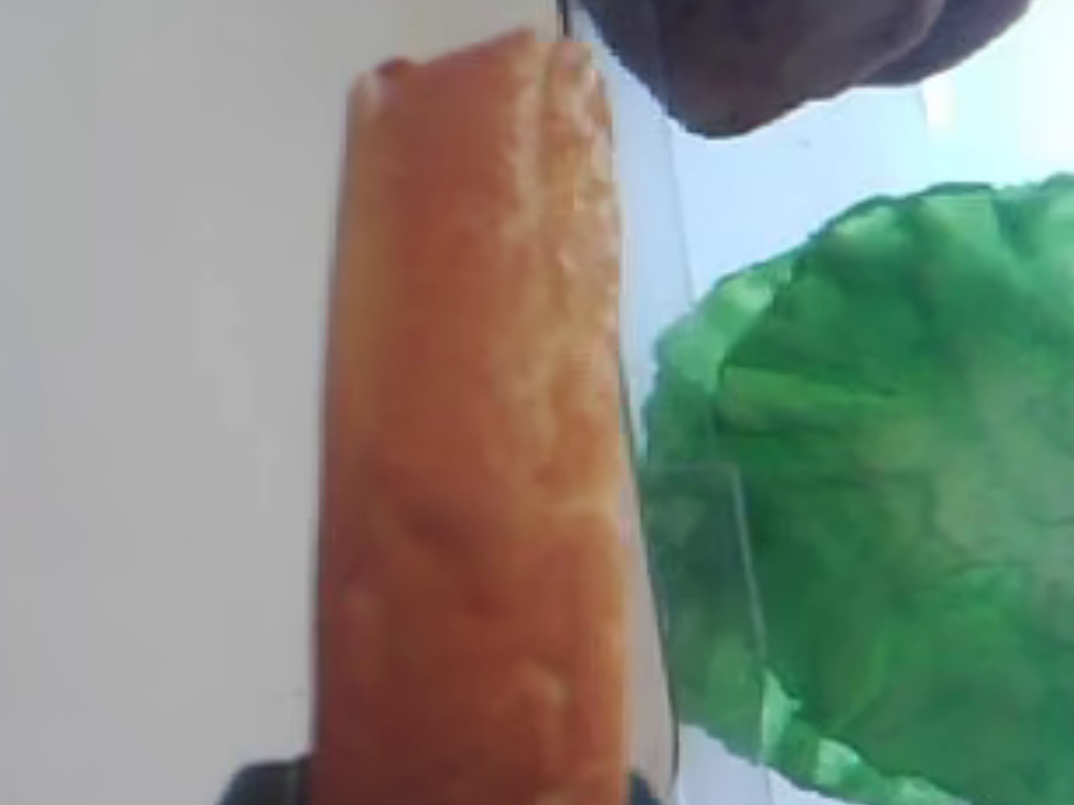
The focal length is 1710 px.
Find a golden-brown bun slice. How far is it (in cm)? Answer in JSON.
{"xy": [467, 796], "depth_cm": 9.4}
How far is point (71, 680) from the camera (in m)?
0.232
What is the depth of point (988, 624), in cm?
31.0
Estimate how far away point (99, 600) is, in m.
0.236
